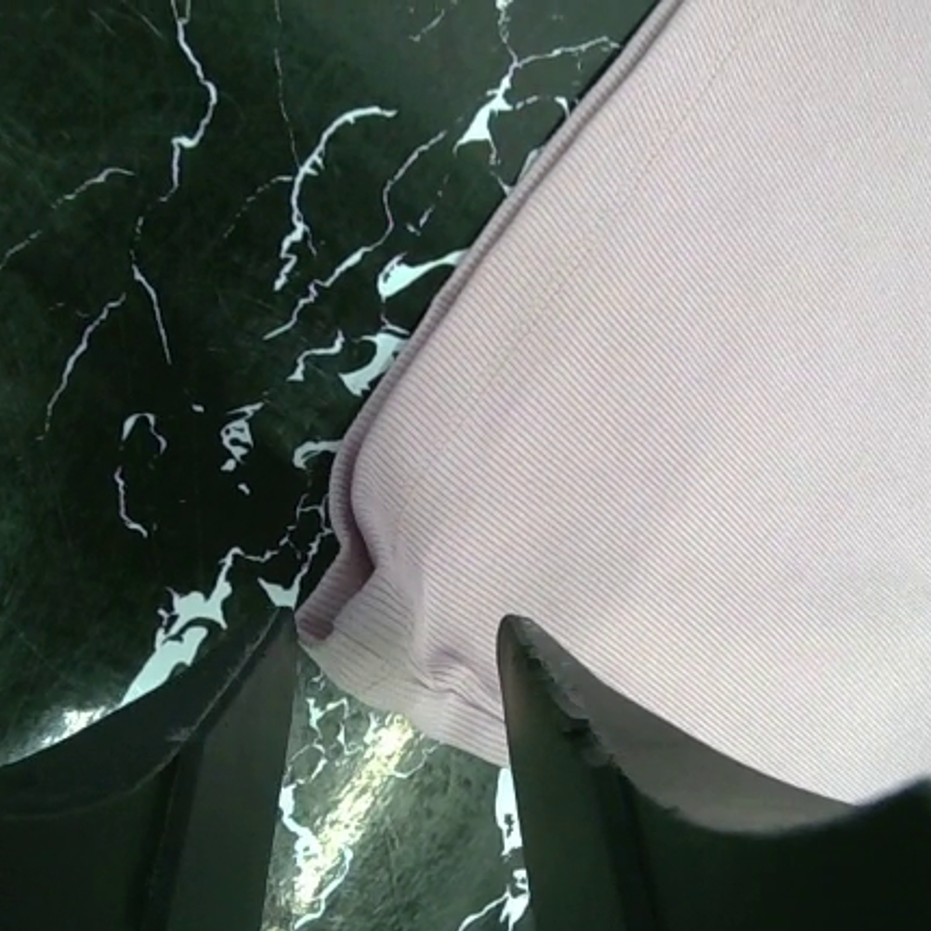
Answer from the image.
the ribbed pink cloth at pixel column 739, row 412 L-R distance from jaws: 8.4 cm to the right
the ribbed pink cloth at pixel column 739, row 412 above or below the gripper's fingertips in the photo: above
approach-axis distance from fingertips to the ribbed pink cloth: 7.7 cm
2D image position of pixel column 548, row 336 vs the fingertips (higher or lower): higher
